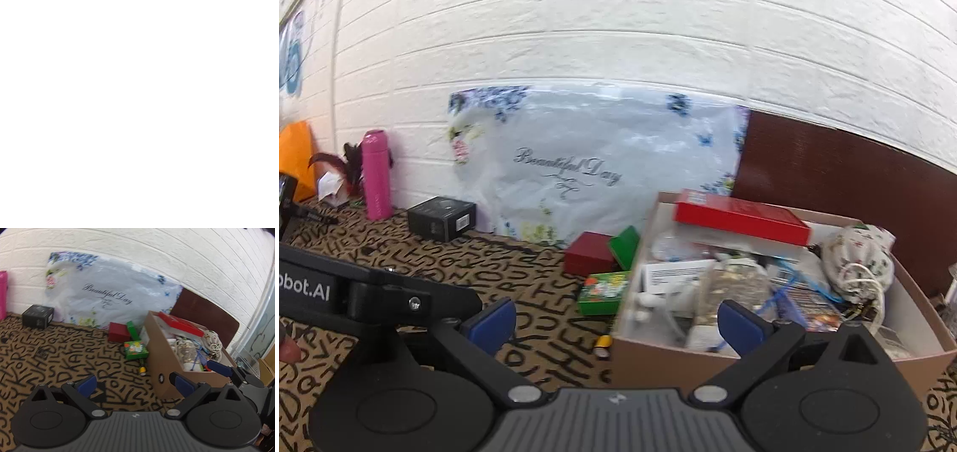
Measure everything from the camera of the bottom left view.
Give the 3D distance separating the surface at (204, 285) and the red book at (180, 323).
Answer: about 291 millimeters
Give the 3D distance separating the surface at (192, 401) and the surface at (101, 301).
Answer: about 428 millimeters
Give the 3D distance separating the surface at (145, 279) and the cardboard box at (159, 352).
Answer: about 248 millimeters
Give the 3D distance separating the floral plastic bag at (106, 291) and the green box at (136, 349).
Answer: about 219 millimeters
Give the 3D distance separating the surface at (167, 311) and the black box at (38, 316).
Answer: about 469 millimeters
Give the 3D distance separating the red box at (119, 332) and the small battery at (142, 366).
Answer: about 144 millimeters
